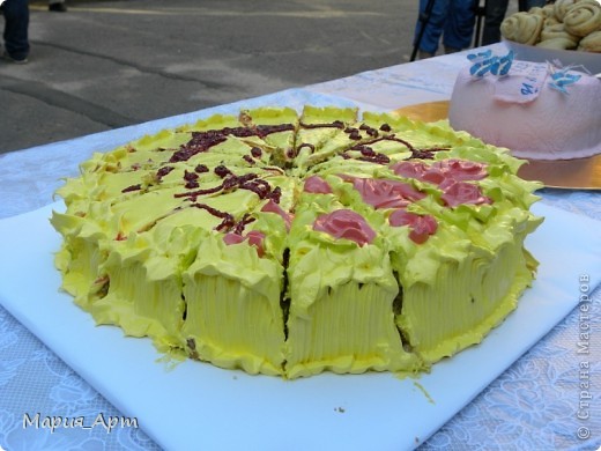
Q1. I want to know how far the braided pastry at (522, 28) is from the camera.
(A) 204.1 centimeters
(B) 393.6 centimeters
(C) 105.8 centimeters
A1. (A)

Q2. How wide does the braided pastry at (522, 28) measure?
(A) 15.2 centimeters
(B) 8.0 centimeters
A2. (B)

